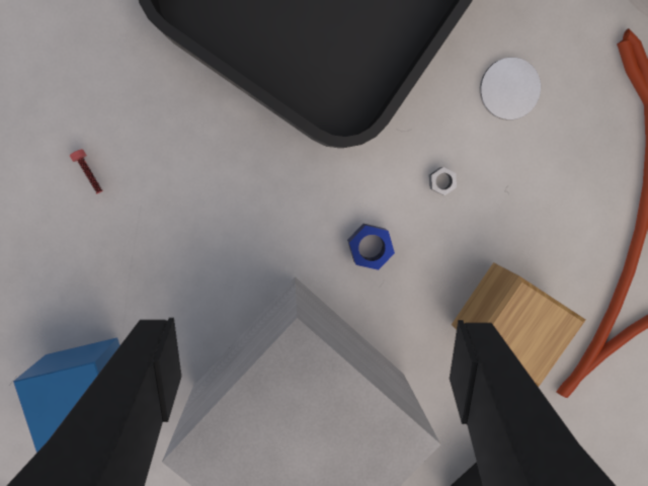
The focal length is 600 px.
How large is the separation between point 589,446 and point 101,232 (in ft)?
0.736

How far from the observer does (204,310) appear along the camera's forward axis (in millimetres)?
242

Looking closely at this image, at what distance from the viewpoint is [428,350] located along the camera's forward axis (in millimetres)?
250

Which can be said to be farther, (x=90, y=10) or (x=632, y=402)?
(x=632, y=402)

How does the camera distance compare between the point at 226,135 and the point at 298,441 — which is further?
the point at 226,135

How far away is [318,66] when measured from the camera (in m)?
0.228

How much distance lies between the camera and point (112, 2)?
22.3 cm

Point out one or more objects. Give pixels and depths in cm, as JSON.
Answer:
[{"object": "coin", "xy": [509, 88], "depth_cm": 23.4}, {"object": "cube", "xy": [522, 319], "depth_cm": 21.8}, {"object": "bolt", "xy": [86, 169], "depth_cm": 22.8}, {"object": "nut", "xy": [377, 259], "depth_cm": 23.5}]

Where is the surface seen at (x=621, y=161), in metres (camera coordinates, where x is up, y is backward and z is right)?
(0.033, -0.243, 0.121)

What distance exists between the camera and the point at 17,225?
0.764 feet

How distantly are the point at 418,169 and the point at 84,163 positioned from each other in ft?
0.424

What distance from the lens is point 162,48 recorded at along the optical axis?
226mm

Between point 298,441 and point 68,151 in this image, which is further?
point 68,151

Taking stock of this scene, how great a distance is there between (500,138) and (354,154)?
0.193ft

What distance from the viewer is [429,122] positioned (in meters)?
0.236

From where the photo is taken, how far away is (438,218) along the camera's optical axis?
242 millimetres

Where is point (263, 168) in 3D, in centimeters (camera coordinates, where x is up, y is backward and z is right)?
(2.9, -23.5, -2.4)

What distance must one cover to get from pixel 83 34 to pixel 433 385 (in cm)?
19.6
